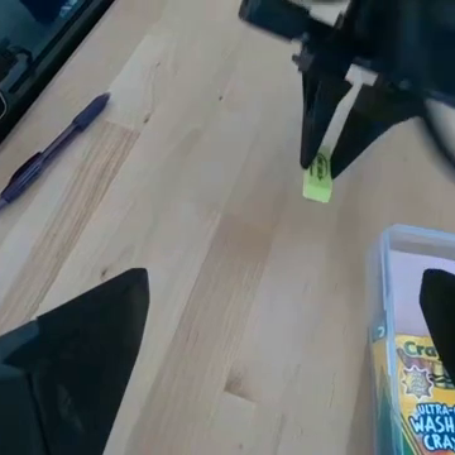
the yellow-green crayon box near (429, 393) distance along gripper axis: 11.9 cm.
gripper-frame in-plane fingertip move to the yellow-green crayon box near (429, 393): Right 11.8 cm and down 14.4 cm.
